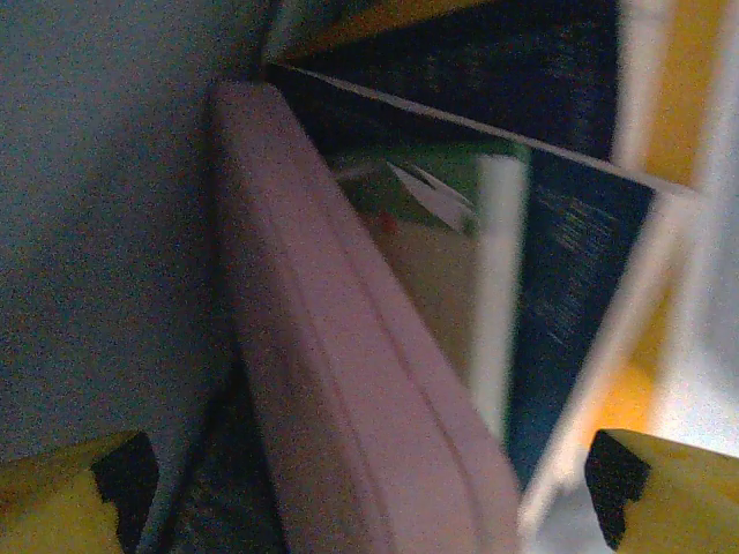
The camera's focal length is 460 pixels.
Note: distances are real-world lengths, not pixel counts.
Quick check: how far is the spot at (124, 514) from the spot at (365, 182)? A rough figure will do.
approximately 95 millimetres
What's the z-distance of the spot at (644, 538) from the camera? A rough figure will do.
approximately 76 millimetres
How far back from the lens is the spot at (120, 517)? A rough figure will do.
approximately 83 millimetres
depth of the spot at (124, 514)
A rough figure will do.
approximately 84 millimetres
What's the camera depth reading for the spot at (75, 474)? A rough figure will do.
approximately 72 millimetres
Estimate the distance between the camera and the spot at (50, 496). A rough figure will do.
approximately 66 millimetres
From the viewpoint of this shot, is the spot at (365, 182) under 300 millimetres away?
yes
